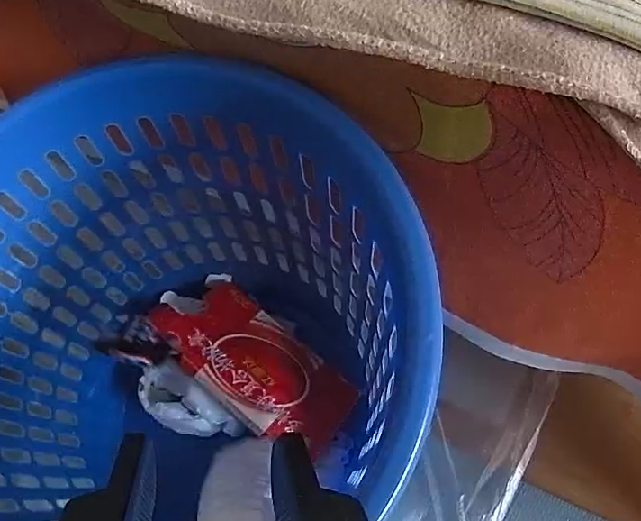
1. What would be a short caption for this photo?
Gripper over a blue basket of litter
2. Give me the depth of the surface at x=125, y=68. I need it in millimeters. Reply in plain English.
It's 229 millimetres away.
3. The surface at x=365, y=279 and the cloth-covered worktop @ x=584, y=247: which is further from the camera? Reply in plain English.
That would be the surface at x=365, y=279.
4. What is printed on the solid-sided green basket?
The basket is actually blue, and its sides are full of slots rather than solid.
5. Guess how far the surface at x=367, y=161 is from the lens. I need it in millimeters. Reply in plain English.
Somewhere near 197 millimetres.
6. is the surface at x=158, y=405 behind the surface at x=510, y=333 depth-wise
Yes.
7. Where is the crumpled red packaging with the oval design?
In the blue basket
